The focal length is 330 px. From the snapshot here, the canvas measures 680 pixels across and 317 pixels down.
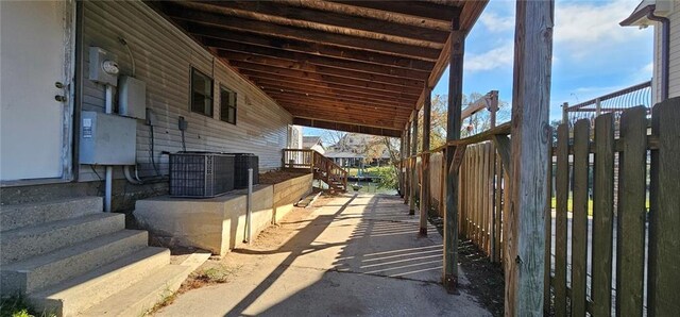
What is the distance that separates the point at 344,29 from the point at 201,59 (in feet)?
11.0

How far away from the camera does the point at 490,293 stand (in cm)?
322

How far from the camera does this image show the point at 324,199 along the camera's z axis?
11273 mm

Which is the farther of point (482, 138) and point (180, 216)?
point (180, 216)

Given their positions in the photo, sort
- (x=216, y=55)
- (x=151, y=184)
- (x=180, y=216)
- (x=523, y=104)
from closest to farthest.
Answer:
(x=523, y=104) < (x=180, y=216) < (x=151, y=184) < (x=216, y=55)

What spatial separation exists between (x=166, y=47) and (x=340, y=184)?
10552 mm

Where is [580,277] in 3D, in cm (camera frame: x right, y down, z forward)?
(154, 76, 215)

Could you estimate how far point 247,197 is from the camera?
16.0 feet

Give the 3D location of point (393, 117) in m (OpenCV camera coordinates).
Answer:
(1.98, -1.51, 12.33)

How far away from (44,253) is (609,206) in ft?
12.8

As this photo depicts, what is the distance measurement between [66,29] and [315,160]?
10.8 m

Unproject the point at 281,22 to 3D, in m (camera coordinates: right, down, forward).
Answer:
(-0.87, -1.99, 4.93)

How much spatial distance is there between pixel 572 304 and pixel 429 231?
3.72 meters

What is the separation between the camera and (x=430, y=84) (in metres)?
6.25

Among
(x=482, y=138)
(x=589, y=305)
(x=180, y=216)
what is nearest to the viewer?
(x=589, y=305)

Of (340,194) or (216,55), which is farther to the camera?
(340,194)

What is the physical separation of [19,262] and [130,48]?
301 centimetres

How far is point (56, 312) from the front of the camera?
85.7 inches

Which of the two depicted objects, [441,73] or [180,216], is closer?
[180,216]

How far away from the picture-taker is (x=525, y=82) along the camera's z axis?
1669 mm

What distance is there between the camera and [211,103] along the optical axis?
6922 millimetres

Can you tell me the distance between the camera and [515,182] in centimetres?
173

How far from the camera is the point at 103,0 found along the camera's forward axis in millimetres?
3924
